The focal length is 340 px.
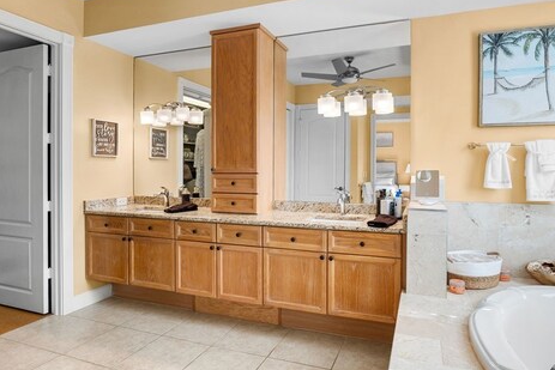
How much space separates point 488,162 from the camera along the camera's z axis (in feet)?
7.50

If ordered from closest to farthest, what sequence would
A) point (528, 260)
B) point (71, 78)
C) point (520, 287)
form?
point (520, 287) < point (528, 260) < point (71, 78)

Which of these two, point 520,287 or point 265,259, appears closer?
point 520,287

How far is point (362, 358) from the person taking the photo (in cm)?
233

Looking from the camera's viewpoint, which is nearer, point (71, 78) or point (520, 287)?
point (520, 287)

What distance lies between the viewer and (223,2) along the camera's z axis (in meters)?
2.56

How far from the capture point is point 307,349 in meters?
2.48

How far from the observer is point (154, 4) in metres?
2.86

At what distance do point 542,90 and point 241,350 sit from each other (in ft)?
9.17

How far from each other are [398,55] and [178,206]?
7.68 ft

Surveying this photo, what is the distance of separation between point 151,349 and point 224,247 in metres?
0.85

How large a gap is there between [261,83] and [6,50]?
2723 millimetres

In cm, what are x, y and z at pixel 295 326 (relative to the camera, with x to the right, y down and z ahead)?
(16, 114, 279)

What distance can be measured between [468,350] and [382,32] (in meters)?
2.32

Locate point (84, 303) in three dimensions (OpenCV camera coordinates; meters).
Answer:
(-1.78, 1.09, 3.37)

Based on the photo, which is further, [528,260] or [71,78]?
[71,78]

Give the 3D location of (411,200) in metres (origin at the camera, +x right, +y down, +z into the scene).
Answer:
(1.01, 0.11, 2.44)

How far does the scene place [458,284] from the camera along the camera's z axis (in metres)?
2.03

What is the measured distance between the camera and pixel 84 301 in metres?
3.37

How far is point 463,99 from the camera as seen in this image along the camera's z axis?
237cm

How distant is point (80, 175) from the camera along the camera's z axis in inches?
130

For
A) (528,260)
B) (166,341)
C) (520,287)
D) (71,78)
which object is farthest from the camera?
(71,78)

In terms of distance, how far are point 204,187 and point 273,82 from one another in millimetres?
1265
